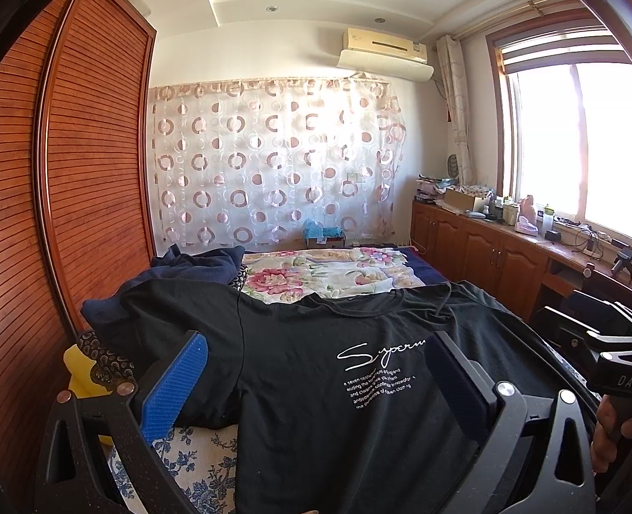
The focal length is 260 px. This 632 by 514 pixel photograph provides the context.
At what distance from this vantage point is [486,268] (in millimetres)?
1374

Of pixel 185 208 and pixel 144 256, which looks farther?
pixel 185 208

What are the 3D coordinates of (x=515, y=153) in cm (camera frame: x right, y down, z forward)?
(146.9, -77.0, 137.5)

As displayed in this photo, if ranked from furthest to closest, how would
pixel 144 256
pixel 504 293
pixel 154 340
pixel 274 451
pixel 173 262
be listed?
pixel 504 293 > pixel 144 256 > pixel 173 262 > pixel 154 340 > pixel 274 451

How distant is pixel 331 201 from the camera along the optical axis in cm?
209.5

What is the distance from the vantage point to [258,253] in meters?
1.467

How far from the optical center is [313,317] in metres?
0.415

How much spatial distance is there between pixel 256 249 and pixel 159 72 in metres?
1.802

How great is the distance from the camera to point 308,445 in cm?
19.9

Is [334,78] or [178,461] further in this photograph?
[334,78]

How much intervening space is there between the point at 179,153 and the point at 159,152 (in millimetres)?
184

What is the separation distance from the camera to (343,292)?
3.452 ft

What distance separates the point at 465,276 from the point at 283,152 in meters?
1.625

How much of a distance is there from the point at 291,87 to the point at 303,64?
24.6 centimetres

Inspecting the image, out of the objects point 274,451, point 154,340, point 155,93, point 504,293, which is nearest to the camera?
point 274,451

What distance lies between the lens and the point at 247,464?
0.552 ft

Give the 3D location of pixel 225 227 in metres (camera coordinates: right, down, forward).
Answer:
(-0.734, -0.242, 2.003)

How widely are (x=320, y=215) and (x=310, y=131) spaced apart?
2.270 ft

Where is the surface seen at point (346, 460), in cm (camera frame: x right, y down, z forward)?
(2.7, 18.2, 17.9)

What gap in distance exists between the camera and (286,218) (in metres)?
2.079

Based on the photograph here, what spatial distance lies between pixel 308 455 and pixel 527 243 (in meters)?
1.434

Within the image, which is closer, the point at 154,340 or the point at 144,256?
the point at 154,340

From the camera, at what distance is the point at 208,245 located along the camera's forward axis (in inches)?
79.62
